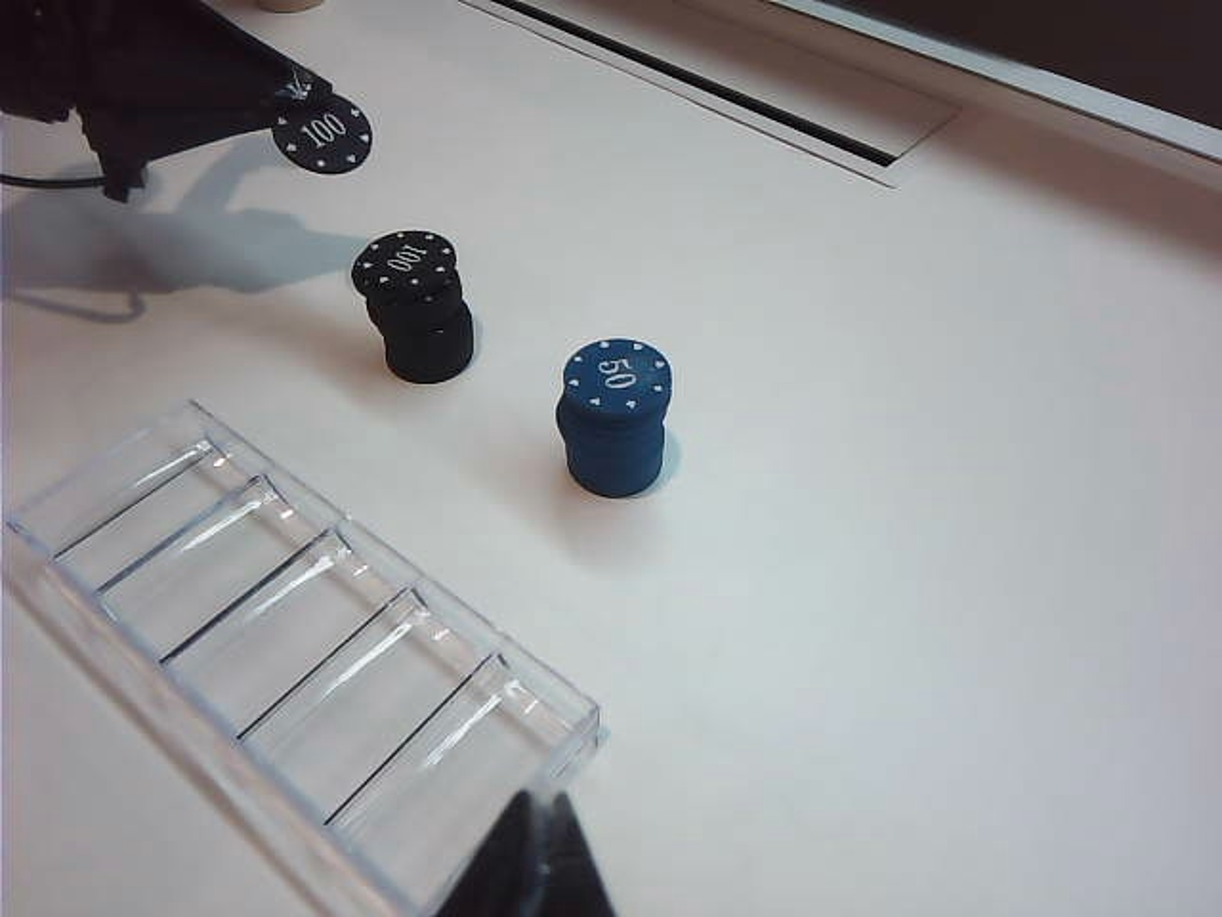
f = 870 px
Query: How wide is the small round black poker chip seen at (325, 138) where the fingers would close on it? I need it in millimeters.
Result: roughly 38 millimeters
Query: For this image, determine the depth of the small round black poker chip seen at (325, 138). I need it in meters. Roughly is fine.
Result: roughly 0.36 meters
